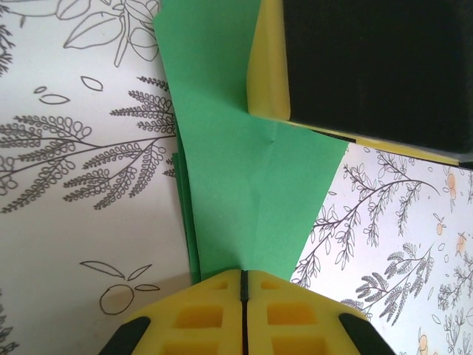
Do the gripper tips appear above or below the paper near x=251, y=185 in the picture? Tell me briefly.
In the picture, the gripper tips are below the paper near x=251, y=185.
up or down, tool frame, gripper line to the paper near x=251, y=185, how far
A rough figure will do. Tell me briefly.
Approximately 1 inch up.
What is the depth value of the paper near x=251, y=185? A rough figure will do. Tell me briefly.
4 inches or so.
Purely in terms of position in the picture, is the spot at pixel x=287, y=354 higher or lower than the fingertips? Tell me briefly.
In the picture, the spot at pixel x=287, y=354 appears lower than the fingertips.
